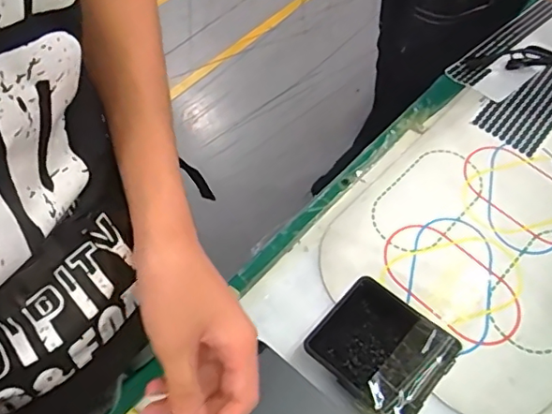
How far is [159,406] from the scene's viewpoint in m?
0.363

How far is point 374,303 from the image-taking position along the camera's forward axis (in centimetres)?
65.8

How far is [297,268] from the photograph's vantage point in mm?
718

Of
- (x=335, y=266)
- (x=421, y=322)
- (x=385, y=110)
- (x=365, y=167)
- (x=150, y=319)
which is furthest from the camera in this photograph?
(x=385, y=110)

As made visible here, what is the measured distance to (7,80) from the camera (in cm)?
24.6

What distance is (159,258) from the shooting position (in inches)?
12.98

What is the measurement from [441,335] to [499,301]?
13.3 centimetres

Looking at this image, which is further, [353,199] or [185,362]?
[353,199]

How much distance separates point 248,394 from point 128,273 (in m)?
0.115

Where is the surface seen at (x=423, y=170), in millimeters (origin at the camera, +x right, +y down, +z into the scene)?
(220, -54, 795)

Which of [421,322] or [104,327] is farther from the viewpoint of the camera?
[421,322]

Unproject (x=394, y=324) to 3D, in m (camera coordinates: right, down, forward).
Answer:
(0.140, 0.139, 0.641)

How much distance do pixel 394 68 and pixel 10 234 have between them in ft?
2.582

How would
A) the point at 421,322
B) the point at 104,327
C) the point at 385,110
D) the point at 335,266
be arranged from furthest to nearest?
1. the point at 385,110
2. the point at 335,266
3. the point at 421,322
4. the point at 104,327

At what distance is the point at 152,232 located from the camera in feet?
1.093

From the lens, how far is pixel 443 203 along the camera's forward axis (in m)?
0.759

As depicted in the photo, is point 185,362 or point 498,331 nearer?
point 185,362

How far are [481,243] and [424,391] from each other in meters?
0.236

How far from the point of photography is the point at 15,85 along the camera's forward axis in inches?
9.88

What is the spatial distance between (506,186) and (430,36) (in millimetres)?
271

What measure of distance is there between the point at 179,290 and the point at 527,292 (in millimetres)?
530

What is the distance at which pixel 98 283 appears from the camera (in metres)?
0.361

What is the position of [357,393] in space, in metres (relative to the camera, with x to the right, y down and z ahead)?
(0.088, 0.202, 0.588)
